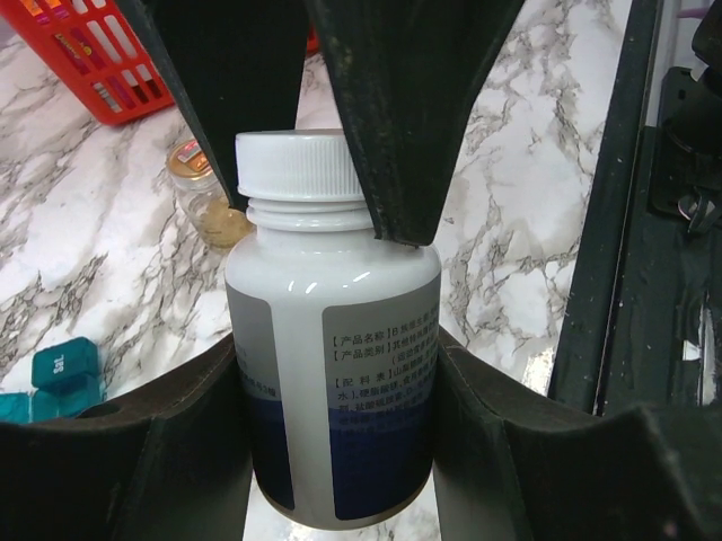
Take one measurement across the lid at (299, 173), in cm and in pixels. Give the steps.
Actual size ≈ 1.2 cm
Opposite edges: (299, 131), (299, 198)
Apparent size = 198 − 131 = 67 px
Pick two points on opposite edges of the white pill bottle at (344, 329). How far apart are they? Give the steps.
Actual size ≈ 4.5 cm
Opposite edges: (232, 325), (436, 334)
Apparent size = √((436 − 232)² + (334 − 325)²) = 204 px
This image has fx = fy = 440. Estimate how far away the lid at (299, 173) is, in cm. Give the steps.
Depth = focal length × actual size / apparent size = 440 × 1.2 / 67 = 7.9 cm
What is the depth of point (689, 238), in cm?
36.5
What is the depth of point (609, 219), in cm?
38.2
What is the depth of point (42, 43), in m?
0.36
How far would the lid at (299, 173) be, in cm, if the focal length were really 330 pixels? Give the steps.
Depth = focal length × actual size / apparent size = 330 × 1.2 / 67 = 5.9 cm
